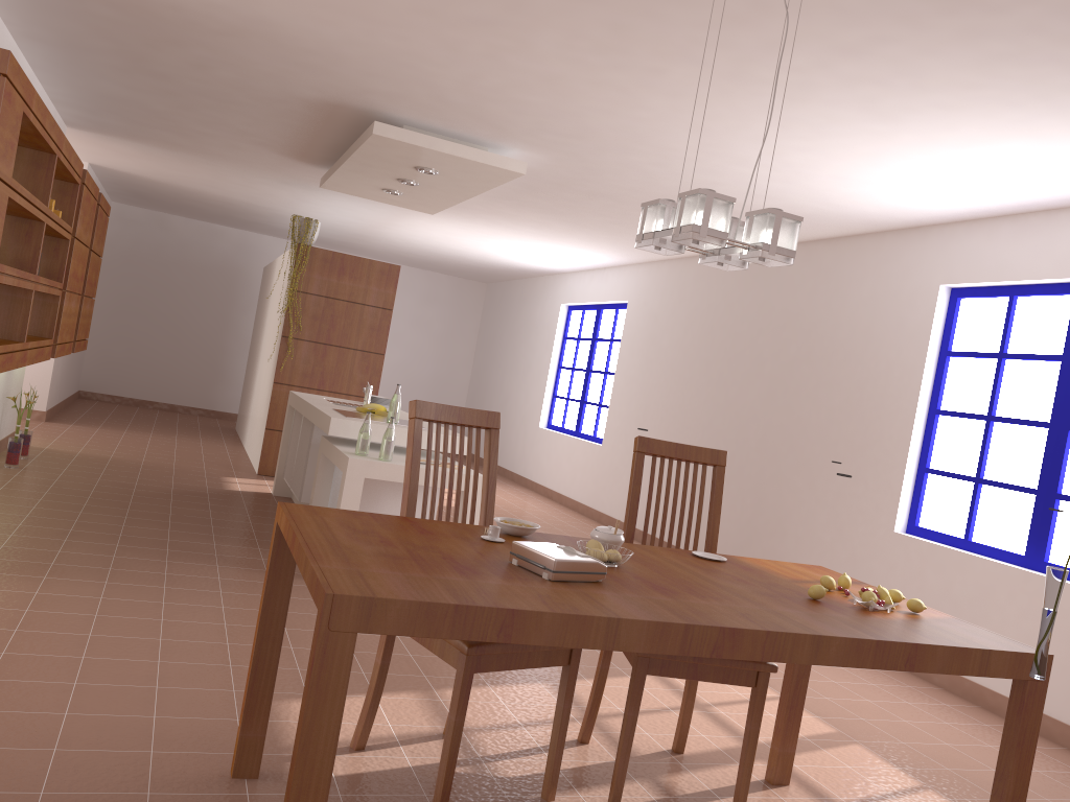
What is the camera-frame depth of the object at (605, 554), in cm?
243.4
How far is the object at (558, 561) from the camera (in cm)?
220.9
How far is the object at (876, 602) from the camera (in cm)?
247.3
